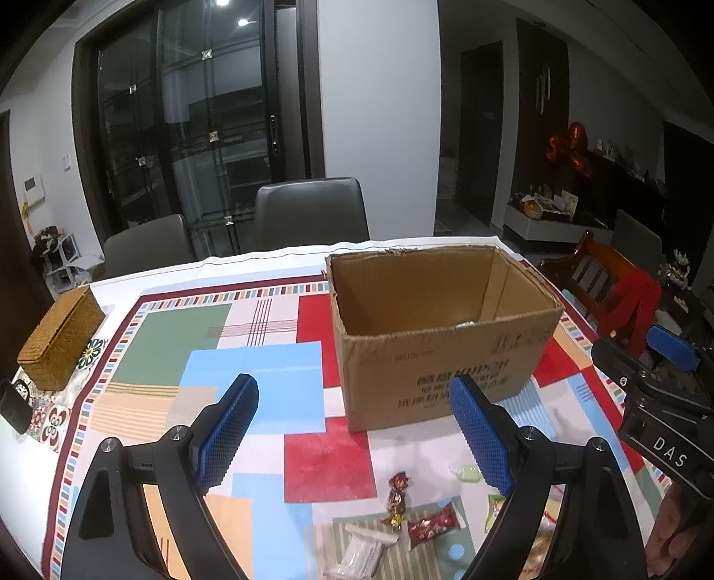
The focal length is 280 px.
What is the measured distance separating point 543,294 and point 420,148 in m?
1.23

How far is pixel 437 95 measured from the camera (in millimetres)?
1023

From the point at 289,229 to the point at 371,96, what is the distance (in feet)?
2.60

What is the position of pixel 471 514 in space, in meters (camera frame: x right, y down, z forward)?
(0.121, 0.216, 0.200)

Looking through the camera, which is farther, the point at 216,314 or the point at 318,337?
the point at 216,314

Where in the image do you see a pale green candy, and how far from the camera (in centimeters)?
[469, 472], 23.3 centimeters

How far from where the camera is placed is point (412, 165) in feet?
4.10

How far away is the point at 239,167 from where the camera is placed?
125.8 cm

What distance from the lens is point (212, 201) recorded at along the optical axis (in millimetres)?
1357

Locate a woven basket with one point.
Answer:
[60,339]

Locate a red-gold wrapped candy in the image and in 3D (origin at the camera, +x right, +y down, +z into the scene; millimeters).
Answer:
(397,495), at (42, 184, 213)

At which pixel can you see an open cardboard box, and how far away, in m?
(446, 339), 0.210 m

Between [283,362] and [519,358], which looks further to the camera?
[283,362]

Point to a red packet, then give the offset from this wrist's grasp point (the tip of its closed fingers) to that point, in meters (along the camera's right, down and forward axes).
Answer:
(431, 527), offset (0.072, 0.172, 0.053)

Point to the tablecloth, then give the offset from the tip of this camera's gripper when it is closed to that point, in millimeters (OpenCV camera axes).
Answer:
(290,394), offset (-82, 83, 205)

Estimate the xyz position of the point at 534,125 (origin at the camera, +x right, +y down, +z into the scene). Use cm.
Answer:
(160.8, -158.8, 165.8)

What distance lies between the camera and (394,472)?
0.821 ft

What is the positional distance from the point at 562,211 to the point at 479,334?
2609 millimetres

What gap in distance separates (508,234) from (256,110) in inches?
92.42

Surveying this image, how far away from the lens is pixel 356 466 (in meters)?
0.26

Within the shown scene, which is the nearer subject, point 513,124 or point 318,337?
point 318,337

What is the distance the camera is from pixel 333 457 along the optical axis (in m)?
0.27

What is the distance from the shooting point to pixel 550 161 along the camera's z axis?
182.7cm
